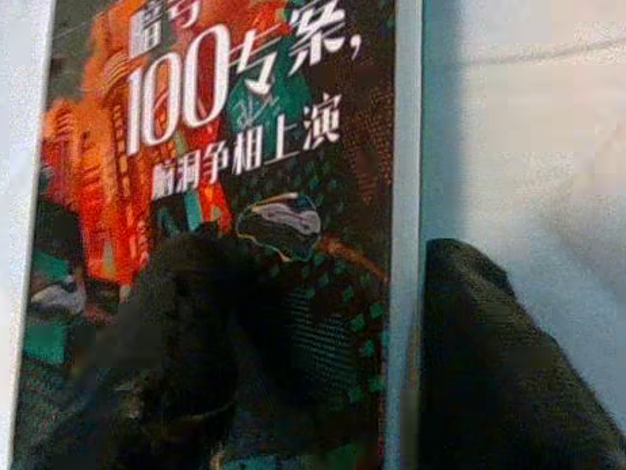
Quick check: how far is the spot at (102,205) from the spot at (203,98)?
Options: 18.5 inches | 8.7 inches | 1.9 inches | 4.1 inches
1.9 inches
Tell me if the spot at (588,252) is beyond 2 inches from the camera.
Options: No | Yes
Yes
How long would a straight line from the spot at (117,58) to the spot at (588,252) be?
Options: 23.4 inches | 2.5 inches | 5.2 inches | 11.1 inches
5.2 inches
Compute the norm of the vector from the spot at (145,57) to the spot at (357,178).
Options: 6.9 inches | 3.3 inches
3.3 inches
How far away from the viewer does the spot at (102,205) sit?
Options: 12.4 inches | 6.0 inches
6.0 inches
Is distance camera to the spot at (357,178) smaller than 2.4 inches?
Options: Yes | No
No
